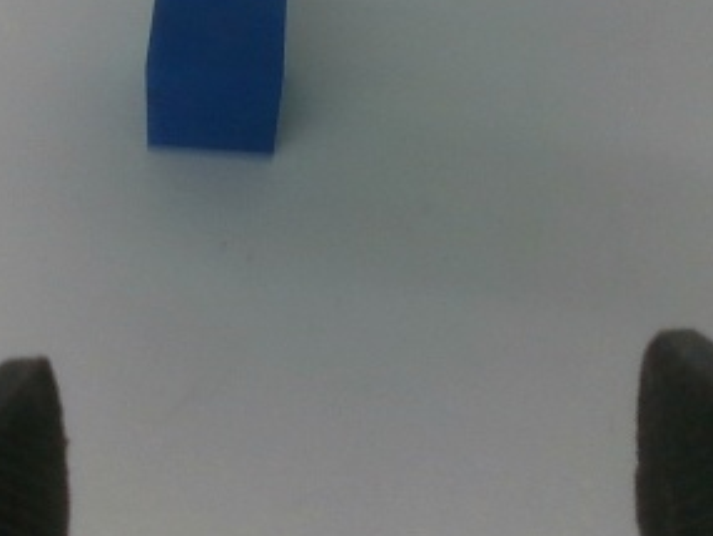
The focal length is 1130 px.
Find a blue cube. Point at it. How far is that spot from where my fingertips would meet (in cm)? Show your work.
Where the fingertips would meet: pixel (374, 413), depth ≈ 11.9 cm
Blue cube: pixel (218, 28), depth ≈ 41.4 cm
Forward = object depth - fingertip depth = 41.4 - 11.9 = 29.5 cm
Right of the fingertips ≈ -4.8 cm
Down from the fingertips ≈ -7.1 cm
Total distance = √(forward² + right² + down²) = √(29.5² + (-4.8)² + (-7.1)²) = 30.7 cm
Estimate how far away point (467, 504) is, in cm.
36.6
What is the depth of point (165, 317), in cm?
39.6
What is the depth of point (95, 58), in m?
0.466
